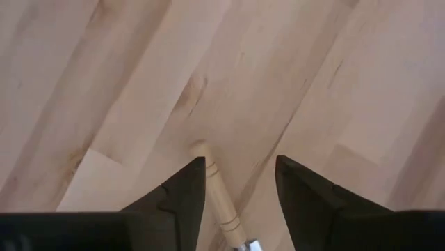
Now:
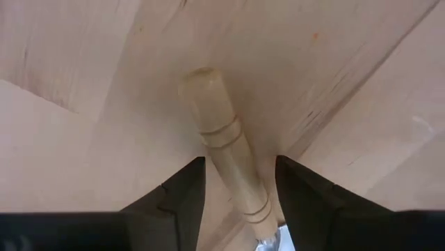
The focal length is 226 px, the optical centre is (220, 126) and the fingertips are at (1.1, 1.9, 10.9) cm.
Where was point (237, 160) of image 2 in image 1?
[219, 188]
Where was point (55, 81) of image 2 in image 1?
[121, 149]
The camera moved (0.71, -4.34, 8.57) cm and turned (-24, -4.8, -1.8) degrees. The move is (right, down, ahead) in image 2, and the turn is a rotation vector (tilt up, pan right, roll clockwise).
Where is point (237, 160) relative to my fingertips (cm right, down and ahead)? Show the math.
Match in image 1: (219, 188)
Lens distortion: small
Without the rotation = (219, 188) rotated by (24, 4.8, 1.8) degrees = (238, 92)
Shift in y = 92 − 160 = -68 px
Pixels from centre = 92 − 126 = -34 px
Depth = (focal length × move down − pixels from centre × move ahead) ÷ shift = (226 × (-4.34) − (-34) × 8.57) ÷ (-68) = (-980.84 − (-291.38)) ÷ (-68) = -689.46 ÷ (-68) = 10.1 cm
Right of the camera = (x − centre x) × depth ÷ focal length = (237 − 220) × 10.1 ÷ 226 = 0.8 cm
Down from the camera = (y − centre y) × depth ÷ focal length = (160 − 126) × 10.1 ÷ 226 = 1.5 cm
Offset = (right, down, depth) − fingertips = (0.8, 1.5, 10.1) − (1.1, 1.9, 10.9) = (-0.3, -0.4, -0.8) cm
Between the fingers? yes
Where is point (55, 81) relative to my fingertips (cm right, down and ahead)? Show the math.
Match in image 1: (121, 149)
Lens distortion: small
Without the rotation = (121, 149) rotated by (24, 4.8, 1.8) degrees = (140, 50)
Shift in x = 140 − 55 = 85 px
Pixels from centre = 140 − 220 = -80 px
Depth = (focal length × move right − pixels from centre × move ahead) ÷ shift = (226 × 0.71 − (-80) × 8.57) ÷ 85 = (160.46 − (-685.6)) ÷ 85 = 846.06 ÷ 85 = 10.0 cm
Right of the camera = (x − centre x) × depth ÷ focal length = (55 − 220) × 10.0 ÷ 226 = -7.3 cm
Down from the camera = (y − centre y) × depth ÷ focal length = (81 − 126) × 10.0 ÷ 226 = -2.0 cm
Offset = (right, down, depth) − fingertips = (-7.3, -2.0, 10.0) − (1.1, 1.9, 10.9) = (-8.4, -3.9, -0.9) cm
Between the fingers? no
